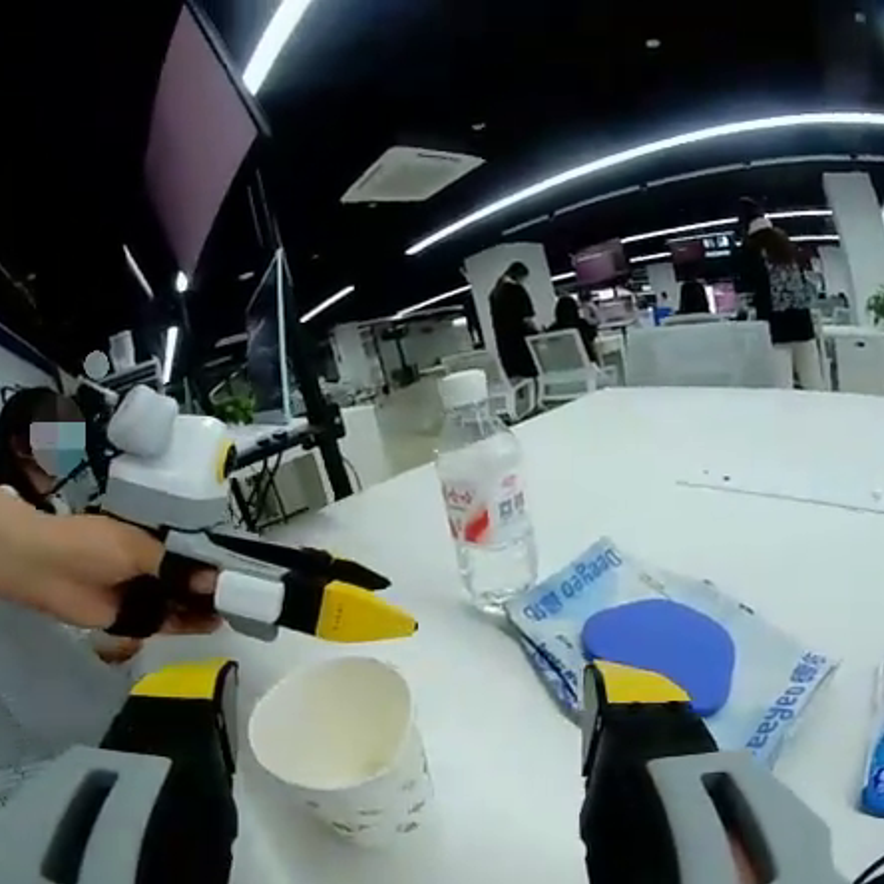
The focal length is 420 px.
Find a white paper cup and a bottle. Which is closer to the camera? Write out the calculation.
White paper cup: at (335, 747), depth ≈ 16.1 cm
Bottle: at (482, 506), depth ≈ 27.3 cm
Comparison: 16.1 < 27.3
Closer: white paper cup
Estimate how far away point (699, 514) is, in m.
0.34
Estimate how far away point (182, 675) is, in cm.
9.0
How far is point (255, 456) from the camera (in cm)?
53.0
